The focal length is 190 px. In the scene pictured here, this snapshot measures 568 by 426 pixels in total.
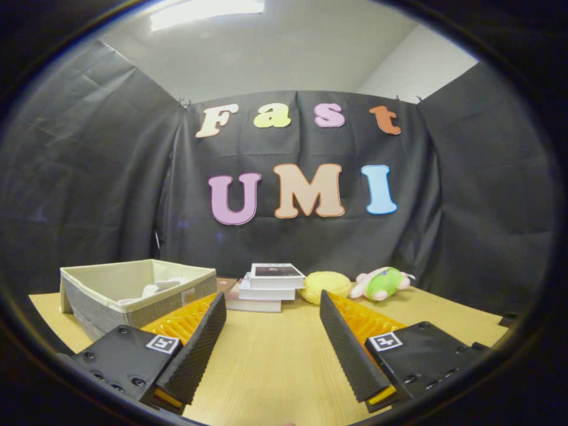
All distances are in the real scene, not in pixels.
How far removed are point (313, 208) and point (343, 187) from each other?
0.689 feet

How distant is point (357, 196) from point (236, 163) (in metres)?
0.696

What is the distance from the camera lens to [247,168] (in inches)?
40.92

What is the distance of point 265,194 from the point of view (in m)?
1.016

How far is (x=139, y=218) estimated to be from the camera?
903 mm

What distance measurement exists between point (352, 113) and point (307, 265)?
3.586ft

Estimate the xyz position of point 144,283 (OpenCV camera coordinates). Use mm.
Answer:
(-328, 188, 340)

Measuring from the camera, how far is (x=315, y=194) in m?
0.994

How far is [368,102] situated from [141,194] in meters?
1.616

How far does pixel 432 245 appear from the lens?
873 millimetres

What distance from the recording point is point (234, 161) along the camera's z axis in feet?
3.453

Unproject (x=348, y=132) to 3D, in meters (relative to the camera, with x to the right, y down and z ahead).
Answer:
(0.388, -0.548, 1.018)

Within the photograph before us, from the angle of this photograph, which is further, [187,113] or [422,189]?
[187,113]

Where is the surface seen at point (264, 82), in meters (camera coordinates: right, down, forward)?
(-0.134, -1.136, 1.137)

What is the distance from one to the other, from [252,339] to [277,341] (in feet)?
0.170

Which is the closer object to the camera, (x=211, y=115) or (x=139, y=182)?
(x=139, y=182)

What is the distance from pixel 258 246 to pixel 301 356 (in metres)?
0.756

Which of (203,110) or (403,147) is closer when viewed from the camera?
(403,147)

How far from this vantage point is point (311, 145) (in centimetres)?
102.4

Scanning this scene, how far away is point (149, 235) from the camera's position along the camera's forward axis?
0.954 m

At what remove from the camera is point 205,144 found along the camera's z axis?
108.4 centimetres
